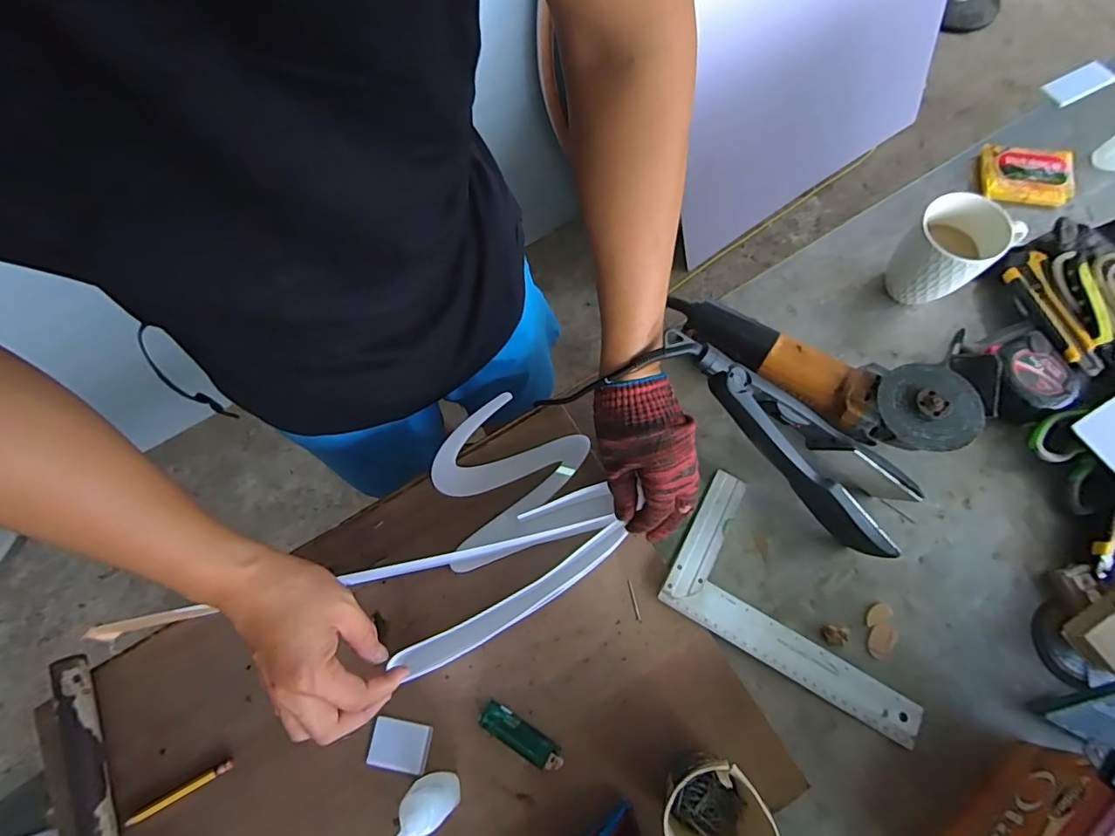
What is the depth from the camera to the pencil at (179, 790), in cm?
46.9
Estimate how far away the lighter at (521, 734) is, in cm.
46.7
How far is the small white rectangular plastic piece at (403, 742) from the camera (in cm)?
47.4
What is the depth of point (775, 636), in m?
0.486
